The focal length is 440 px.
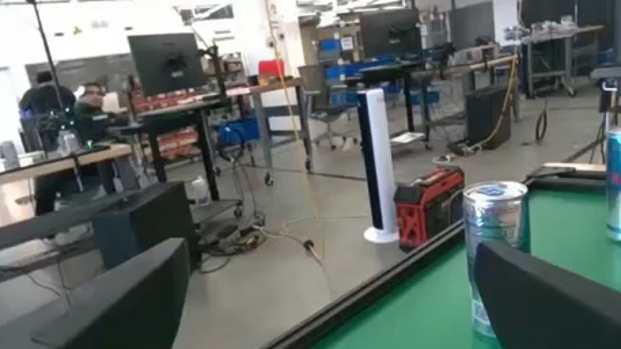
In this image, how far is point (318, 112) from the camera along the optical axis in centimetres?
445.0

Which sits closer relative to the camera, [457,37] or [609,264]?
[609,264]

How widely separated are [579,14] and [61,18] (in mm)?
4900

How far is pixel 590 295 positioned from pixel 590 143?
3896mm

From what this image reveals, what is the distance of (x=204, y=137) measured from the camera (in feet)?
10.393

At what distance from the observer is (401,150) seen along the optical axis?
420.8 cm

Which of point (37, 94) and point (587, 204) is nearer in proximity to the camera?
point (587, 204)

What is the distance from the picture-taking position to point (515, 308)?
3.63 inches

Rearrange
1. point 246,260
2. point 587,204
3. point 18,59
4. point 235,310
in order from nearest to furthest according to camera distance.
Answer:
point 587,204, point 235,310, point 246,260, point 18,59

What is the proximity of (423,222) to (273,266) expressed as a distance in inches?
32.06

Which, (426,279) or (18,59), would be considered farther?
(18,59)

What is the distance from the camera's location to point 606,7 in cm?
430.9

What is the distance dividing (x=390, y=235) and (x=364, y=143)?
537 mm

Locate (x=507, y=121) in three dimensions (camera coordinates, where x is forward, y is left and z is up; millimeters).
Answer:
(3931, -1726, 464)

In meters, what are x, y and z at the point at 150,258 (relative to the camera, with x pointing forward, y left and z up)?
(0.089, 0.033, -0.017)

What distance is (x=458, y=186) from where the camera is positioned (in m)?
2.417

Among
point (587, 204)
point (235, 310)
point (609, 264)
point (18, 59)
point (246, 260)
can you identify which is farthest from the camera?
point (18, 59)

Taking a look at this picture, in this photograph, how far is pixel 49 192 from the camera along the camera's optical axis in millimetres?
2269

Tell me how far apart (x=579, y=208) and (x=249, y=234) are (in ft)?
7.663

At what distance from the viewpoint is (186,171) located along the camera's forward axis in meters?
3.807

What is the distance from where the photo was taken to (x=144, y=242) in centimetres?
202.9

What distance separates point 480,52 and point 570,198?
4062 mm

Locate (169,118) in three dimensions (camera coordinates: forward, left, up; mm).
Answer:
(2979, 970, 380)
